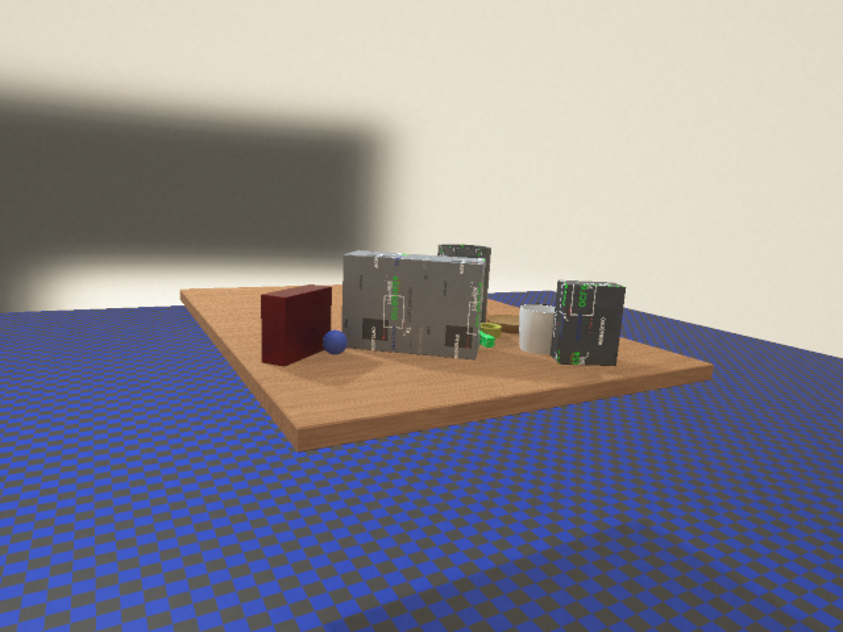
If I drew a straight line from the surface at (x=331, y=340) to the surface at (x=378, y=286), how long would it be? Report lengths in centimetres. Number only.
11.9
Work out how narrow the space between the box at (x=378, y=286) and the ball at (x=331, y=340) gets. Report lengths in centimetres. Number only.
2.5
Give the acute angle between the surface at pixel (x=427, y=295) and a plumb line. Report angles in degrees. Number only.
0
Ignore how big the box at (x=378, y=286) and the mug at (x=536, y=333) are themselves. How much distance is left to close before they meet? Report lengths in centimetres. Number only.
6.9
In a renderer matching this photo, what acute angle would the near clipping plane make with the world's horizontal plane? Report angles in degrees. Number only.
79
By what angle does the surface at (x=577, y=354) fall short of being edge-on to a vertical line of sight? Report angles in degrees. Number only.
0
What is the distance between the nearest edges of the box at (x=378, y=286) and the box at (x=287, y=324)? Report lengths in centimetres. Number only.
1.8
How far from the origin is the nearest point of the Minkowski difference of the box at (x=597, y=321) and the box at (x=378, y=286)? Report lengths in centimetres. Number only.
12.4
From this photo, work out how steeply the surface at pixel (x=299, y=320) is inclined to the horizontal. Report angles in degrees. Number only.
90
